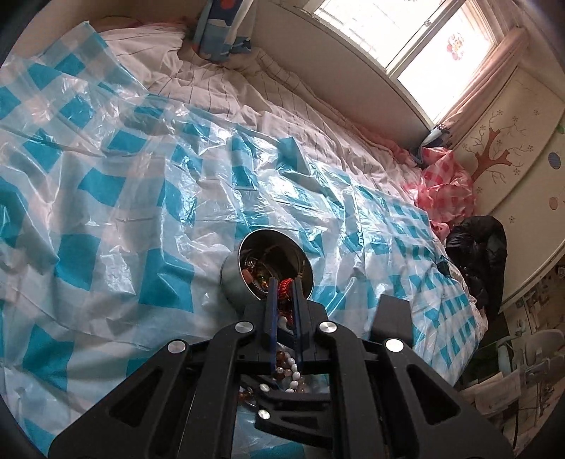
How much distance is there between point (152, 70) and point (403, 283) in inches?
31.70

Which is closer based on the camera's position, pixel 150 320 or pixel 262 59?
pixel 150 320

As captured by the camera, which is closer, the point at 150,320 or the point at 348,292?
the point at 150,320

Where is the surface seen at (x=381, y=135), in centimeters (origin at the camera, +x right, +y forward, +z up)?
(63.9, 117.8, 59.6)

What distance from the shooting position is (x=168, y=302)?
164mm

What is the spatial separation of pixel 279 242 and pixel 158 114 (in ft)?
1.088

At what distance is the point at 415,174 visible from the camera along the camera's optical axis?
3.633 ft

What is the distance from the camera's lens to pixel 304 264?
264mm

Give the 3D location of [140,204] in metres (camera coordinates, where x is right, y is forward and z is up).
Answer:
(-0.160, 0.211, 0.030)

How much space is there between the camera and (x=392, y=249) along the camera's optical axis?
468 mm

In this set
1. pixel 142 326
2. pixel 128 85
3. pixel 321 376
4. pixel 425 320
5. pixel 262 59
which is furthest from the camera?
pixel 262 59

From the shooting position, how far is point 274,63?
0.770m

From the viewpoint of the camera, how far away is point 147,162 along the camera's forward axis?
254 mm

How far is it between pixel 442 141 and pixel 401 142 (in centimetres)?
31.4

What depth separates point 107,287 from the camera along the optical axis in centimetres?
13.6

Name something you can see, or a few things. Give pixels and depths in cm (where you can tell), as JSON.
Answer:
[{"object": "window", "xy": [417, 39]}, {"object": "black jacket", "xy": [484, 254]}, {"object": "pale quilt", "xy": [219, 81], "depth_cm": 55.9}]

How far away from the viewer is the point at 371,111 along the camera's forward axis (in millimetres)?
1043

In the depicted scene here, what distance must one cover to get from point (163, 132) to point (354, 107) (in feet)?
3.460
